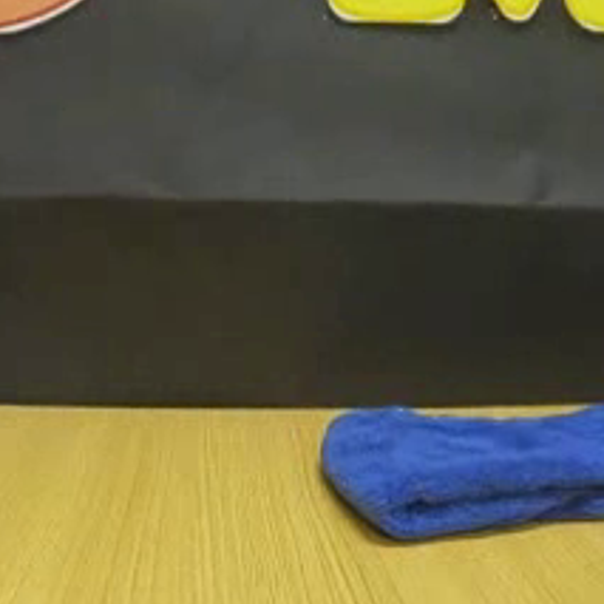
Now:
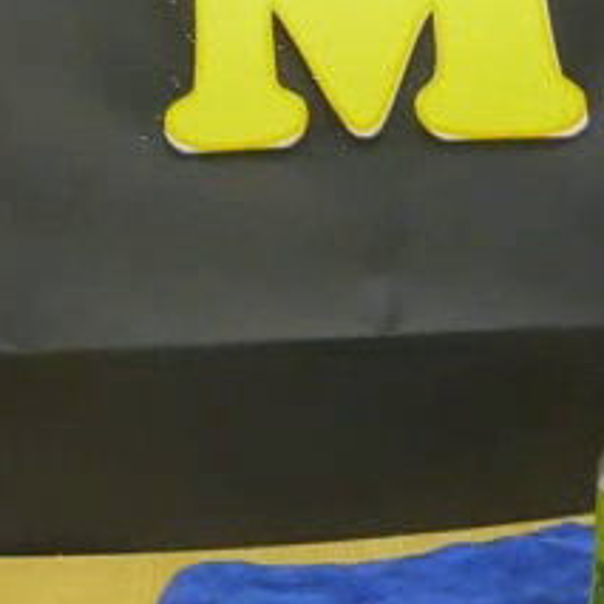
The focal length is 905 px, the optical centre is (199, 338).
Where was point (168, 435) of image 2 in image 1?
[319, 292]
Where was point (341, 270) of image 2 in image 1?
[493, 145]
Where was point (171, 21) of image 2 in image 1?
out of view
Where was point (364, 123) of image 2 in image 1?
[517, 8]
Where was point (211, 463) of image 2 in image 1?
[357, 322]
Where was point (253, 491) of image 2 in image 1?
[395, 353]
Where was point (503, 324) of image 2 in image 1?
out of view
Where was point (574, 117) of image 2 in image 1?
out of view
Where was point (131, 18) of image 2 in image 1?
out of view
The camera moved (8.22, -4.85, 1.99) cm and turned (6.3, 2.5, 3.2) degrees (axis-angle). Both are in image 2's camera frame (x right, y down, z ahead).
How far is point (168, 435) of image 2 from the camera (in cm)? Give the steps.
Same point in image 1: (319, 292)
Lens distortion: too large to triangulate
Depth by eye ≈ 65.2 cm
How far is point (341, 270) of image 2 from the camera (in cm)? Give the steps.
Same point in image 1: (493, 145)
Lens distortion: too large to triangulate
Depth by eye ≈ 64.5 cm
